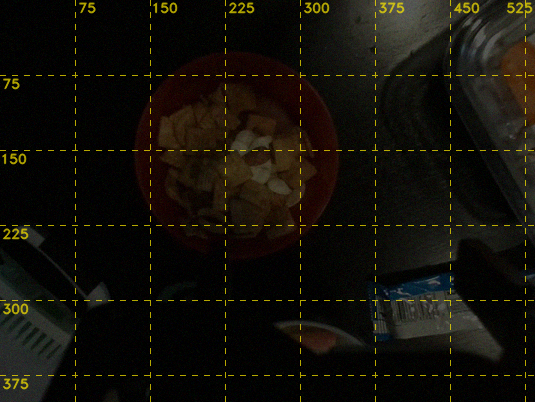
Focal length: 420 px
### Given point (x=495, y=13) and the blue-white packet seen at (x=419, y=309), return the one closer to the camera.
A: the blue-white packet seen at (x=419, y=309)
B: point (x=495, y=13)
B

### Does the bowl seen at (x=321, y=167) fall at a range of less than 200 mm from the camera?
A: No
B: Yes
A

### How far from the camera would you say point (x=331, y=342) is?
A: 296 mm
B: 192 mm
A

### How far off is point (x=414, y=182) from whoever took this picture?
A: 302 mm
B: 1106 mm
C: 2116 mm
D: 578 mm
A

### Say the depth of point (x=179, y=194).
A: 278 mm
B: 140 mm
A

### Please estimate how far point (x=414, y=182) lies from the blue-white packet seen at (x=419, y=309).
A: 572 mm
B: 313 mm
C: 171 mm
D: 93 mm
D

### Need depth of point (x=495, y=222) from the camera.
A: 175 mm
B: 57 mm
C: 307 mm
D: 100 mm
C

